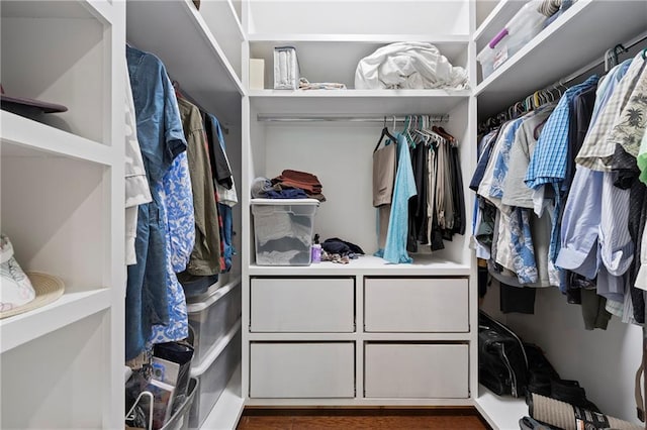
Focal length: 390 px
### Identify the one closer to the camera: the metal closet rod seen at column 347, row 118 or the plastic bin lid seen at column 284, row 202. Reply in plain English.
In the depth comparison of the metal closet rod seen at column 347, row 118 and the plastic bin lid seen at column 284, row 202, the closer one is the plastic bin lid.

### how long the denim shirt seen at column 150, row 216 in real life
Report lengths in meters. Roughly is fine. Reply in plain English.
The physical length of the denim shirt seen at column 150, row 216 comes to roughly 1.0 meters.

